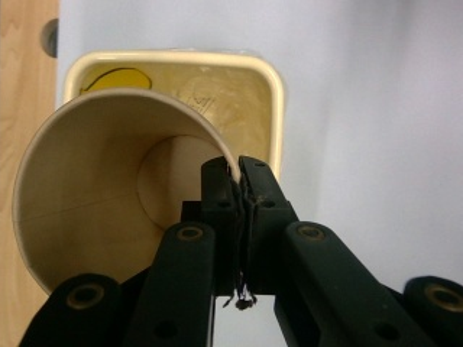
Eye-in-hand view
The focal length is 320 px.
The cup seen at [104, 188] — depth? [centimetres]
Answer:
14.9
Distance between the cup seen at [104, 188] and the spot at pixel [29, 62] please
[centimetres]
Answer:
34.7
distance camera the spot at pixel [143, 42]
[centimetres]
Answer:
35.9
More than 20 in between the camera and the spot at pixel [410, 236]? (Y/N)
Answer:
N
